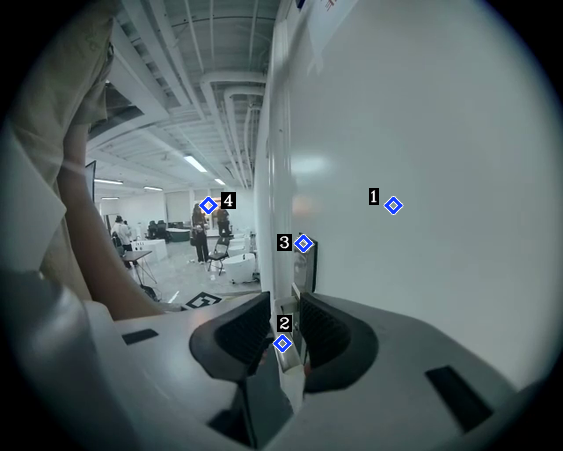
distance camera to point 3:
214 mm
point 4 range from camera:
3716 mm
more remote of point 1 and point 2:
Point 2
